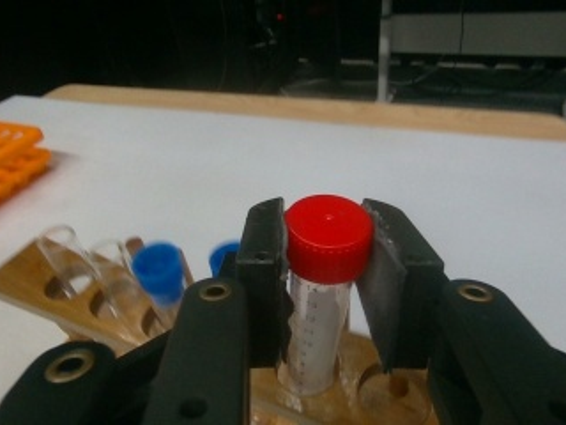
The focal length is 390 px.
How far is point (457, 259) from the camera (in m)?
0.270
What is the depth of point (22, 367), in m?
0.245
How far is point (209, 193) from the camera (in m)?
0.365
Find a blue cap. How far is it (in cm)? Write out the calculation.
Position in the image: (158, 264)
Endpoints: (157, 243), (157, 305)
Size in the image = 305 - 243 = 62 px
Actual size ~ 2.2 cm
Depth = focal length * actual size / size in the image = 390 * 2.2 / 62 = 13.8 cm
